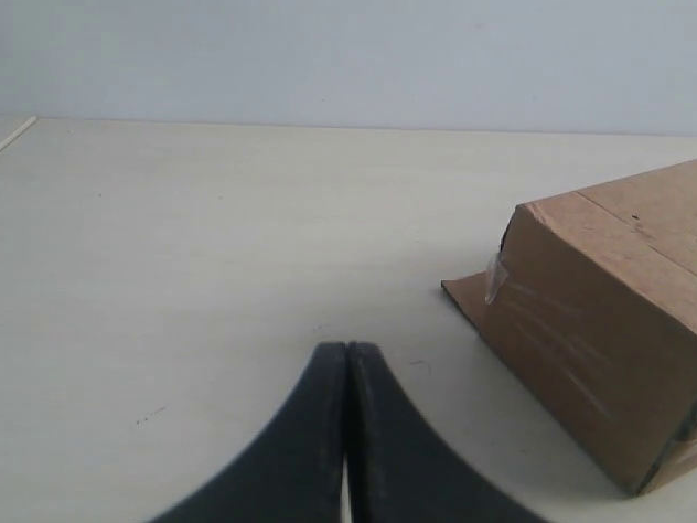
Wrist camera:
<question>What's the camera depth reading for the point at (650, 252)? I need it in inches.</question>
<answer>Approx. 11.3 inches</answer>
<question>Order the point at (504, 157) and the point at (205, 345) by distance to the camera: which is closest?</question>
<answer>The point at (205, 345)</answer>
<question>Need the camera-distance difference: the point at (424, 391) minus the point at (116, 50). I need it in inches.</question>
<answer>Approx. -10.4 inches</answer>
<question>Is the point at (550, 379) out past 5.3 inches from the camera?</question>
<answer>Yes</answer>
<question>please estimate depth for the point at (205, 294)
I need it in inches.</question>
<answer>Approx. 16.0 inches</answer>
